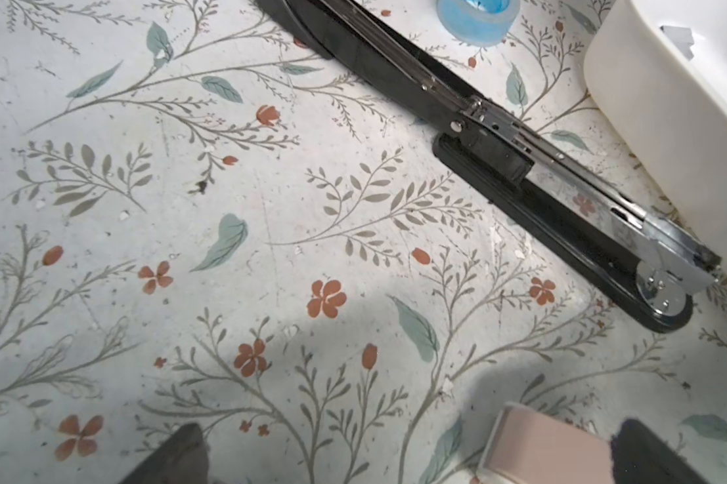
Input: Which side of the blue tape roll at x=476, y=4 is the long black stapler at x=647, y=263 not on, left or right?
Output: left
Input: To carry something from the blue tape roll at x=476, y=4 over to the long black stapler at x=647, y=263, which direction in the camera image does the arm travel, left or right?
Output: right
